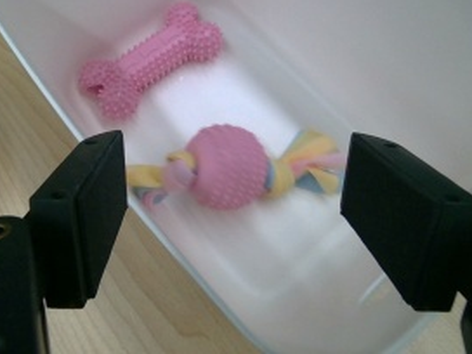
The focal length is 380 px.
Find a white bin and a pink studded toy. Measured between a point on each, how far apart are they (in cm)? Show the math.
White bin: pixel (384, 45), depth ~ 23.1 cm
Pink studded toy: pixel (188, 42), depth ~ 30.2 cm
Gap in the image plane ~ 12.5 cm
Depth gap = 30.2 - 23.1 = 7.1 cm
Total distance = sqrt(gap in the image plane**2 + depth gap**2) = sqrt(12.5**2 + 7.1**2) = 14.4 cm
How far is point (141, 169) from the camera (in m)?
0.254
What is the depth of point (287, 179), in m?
0.272
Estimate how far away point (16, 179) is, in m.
0.295
